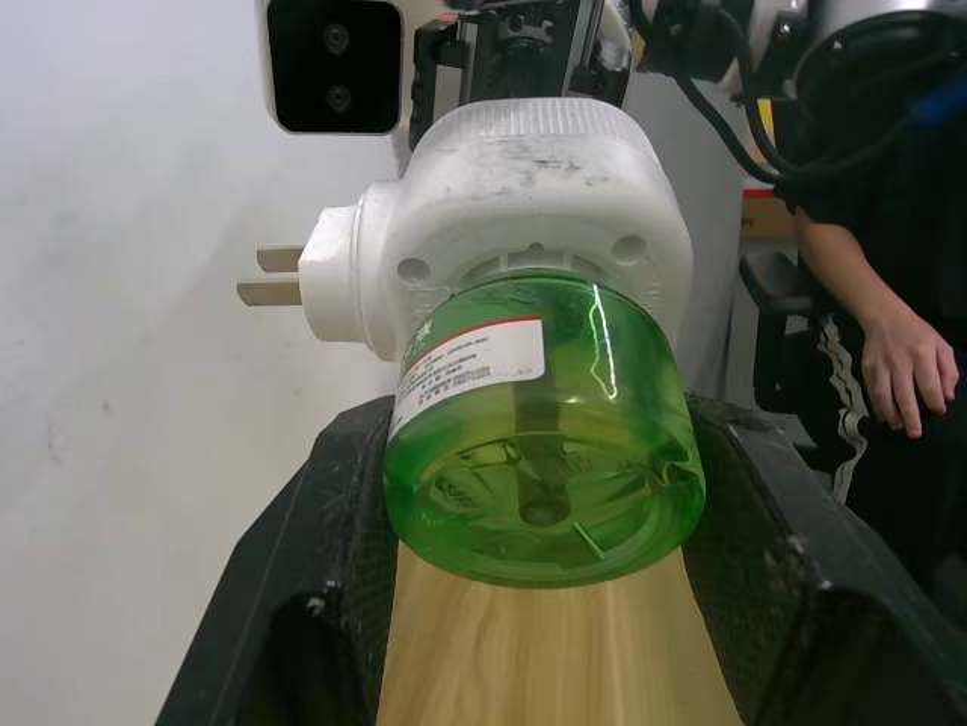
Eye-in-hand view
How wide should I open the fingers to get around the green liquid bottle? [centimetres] 3.6
